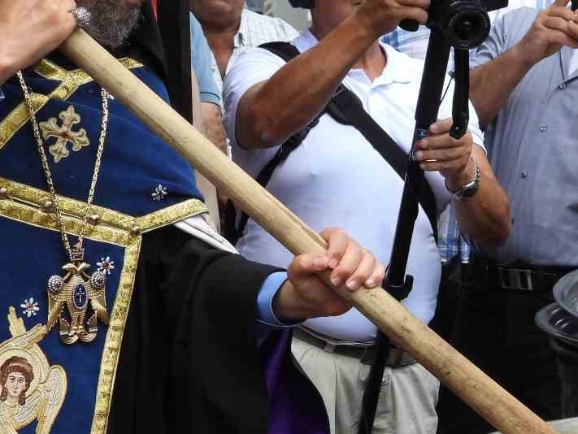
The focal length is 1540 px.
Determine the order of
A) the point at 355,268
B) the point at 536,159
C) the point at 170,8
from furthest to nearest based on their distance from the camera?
the point at 536,159 → the point at 170,8 → the point at 355,268

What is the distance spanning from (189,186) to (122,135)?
0.14 m

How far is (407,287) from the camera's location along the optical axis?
3212 mm

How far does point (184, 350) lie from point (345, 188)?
1078 millimetres

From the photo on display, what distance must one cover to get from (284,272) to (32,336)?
410 millimetres

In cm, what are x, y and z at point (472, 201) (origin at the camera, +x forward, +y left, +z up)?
(355, -42, 4)

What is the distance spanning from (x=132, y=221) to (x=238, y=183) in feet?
1.12

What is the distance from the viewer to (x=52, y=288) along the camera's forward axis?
96.1 inches

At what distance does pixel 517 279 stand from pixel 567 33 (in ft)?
2.07

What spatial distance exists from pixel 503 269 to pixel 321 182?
1.95 feet

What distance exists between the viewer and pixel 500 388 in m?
2.11

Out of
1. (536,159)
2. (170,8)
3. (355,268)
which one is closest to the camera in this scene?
(355,268)

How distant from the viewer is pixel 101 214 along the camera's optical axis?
2.48m

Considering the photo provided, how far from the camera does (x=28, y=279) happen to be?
8.04ft

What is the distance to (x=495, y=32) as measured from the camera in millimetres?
4179

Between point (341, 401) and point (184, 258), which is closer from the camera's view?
point (184, 258)

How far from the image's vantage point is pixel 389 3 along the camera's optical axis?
3.05m

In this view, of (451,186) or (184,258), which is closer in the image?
(184,258)

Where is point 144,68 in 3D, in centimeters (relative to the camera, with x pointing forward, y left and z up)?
(258, 24, 25)

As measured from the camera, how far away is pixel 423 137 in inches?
126

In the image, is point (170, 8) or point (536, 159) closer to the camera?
point (170, 8)

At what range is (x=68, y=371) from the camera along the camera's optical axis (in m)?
2.44

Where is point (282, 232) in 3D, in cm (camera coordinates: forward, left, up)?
(224, 1, -2)
